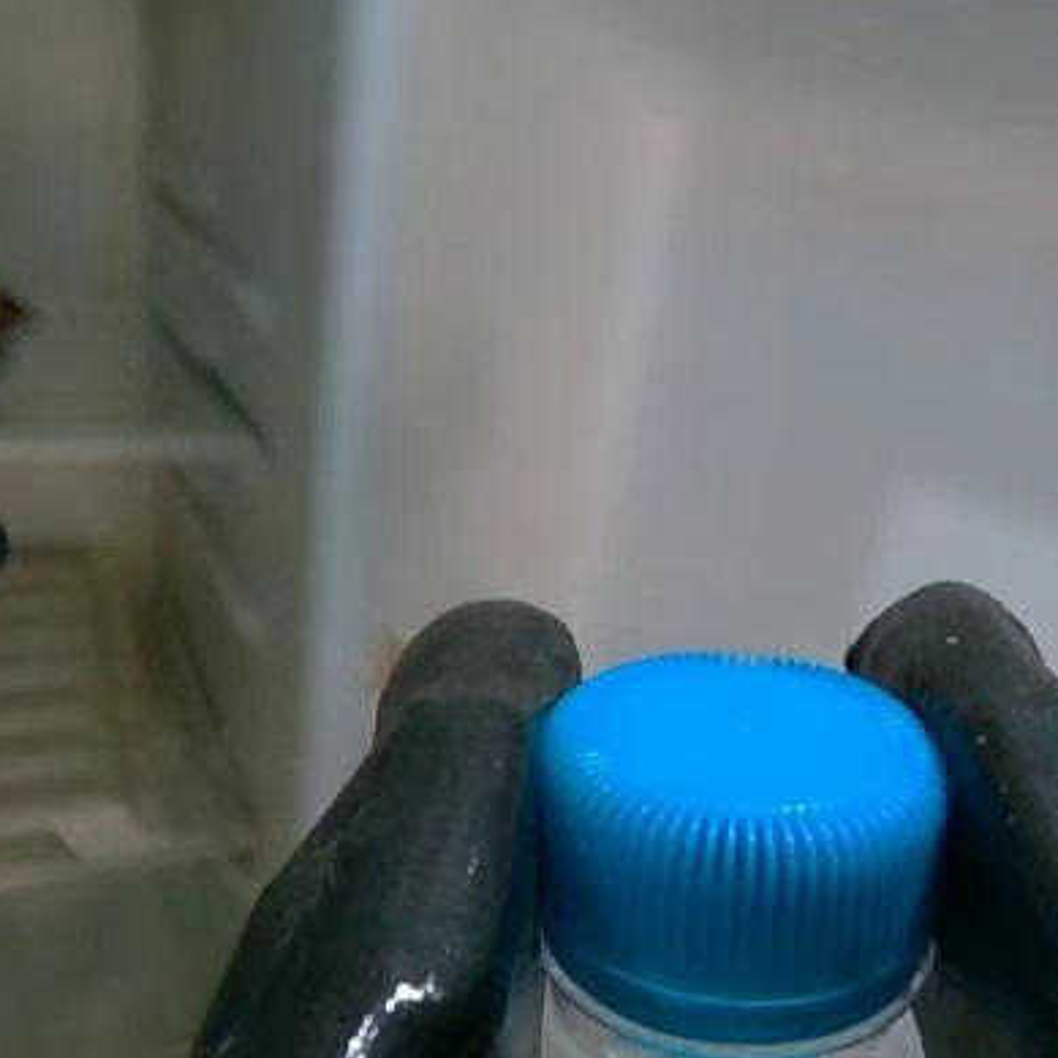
Operator: Does the blue cap fit in 1.3 centimeters of space side to side?
Robot: no
